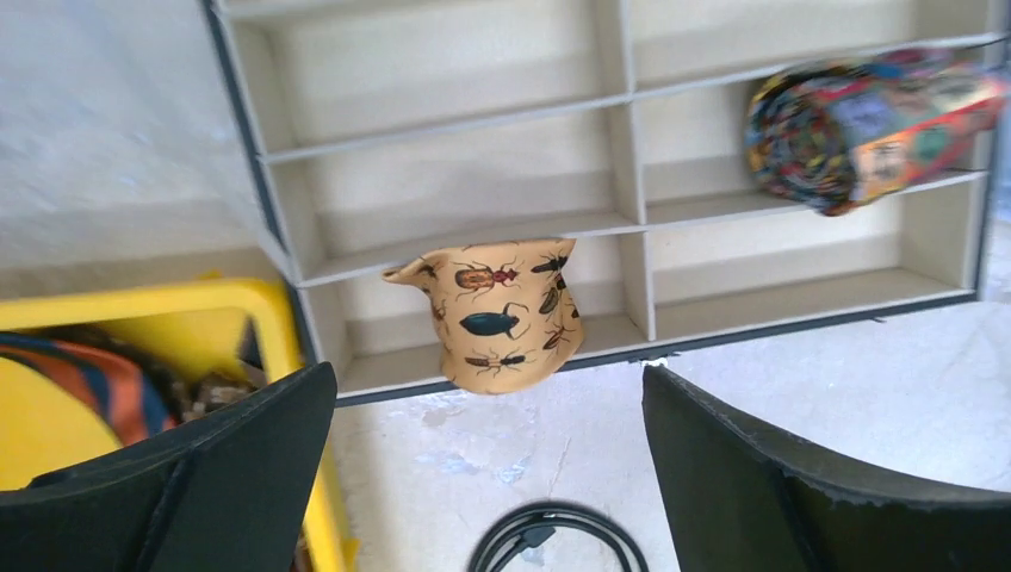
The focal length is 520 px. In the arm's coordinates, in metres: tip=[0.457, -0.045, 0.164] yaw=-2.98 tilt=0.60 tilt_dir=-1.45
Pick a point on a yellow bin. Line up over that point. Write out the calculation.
Yellow bin: at (177, 309)
Going straight down, the gripper lands at: (488, 303)
Offset right in the picture ≈ -0.137 m
Offset up in the picture ≈ -0.005 m
Picture right, in the arm's axes = (cos(yaw), sin(yaw)) = (cos(-2.98), sin(-2.98)) = (-0.987, -0.161)
Picture up, in the arm's axes = (-sin(yaw), cos(yaw)) = (0.161, -0.987)
Move = offset right × picture right + offset up × picture up = -0.137 × (-0.987, -0.161) + (-0.005) × (0.161, -0.987) = (0.134, 0.027) m
Target = tip + move = (0.457, -0.045) + (0.134, 0.027) = (0.591, -0.018) m
Distance to move = √(0.134² + 0.027²) = 0.137 m
Lined up already (within 0.02 m)? 0.137 ≥ 0.02, so no
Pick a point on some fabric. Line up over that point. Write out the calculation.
Fabric: at (861, 124)
Going straight down, the gripper lands at: (488, 303)
Offset right in the picture ≈ 0.148 m
Offset up in the picture ≈ 0.075 m
Picture right, in the arm's axes = (cos(yaw), sin(yaw)) = (cos(-2.98), sin(-2.98)) = (-0.987, -0.161)
Picture up, in the arm's axes = (-sin(yaw), cos(yaw)) = (0.161, -0.987)
Move = offset right × picture right + offset up × picture up = 0.148 × (-0.987, -0.161) + 0.075 × (0.161, -0.987) = (-0.134, -0.098) m
Target = tip + move = (0.457, -0.045) + (-0.134, -0.098) = (0.323, -0.143) m
Distance to move = √((-0.134)² + (-0.098)²) = 0.166 m
Lined up already (within 0.02 m)? 0.166 ≥ 0.02, so no
